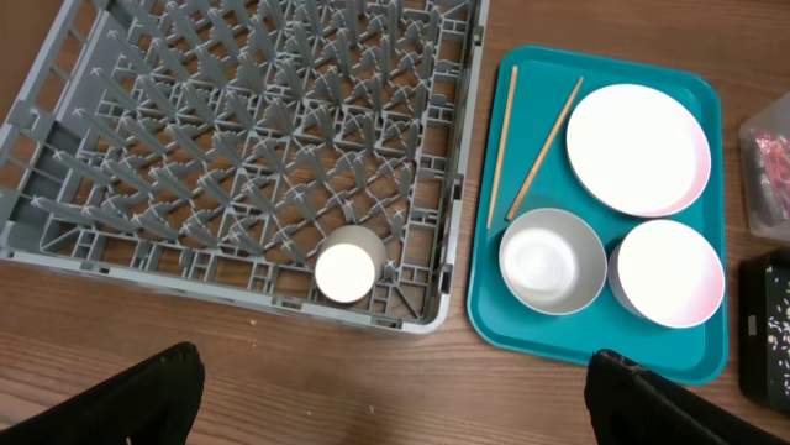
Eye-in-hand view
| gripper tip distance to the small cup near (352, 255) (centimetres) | 28.0 |
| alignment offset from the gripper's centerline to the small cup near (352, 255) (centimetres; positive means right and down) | [-4.0, 11.8] |
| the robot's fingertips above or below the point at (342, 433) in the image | above |
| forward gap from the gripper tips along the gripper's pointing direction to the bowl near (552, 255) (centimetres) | 34.9 |
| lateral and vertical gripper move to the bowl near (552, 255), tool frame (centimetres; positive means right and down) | [18.9, 17.6] |
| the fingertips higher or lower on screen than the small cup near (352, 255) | lower |
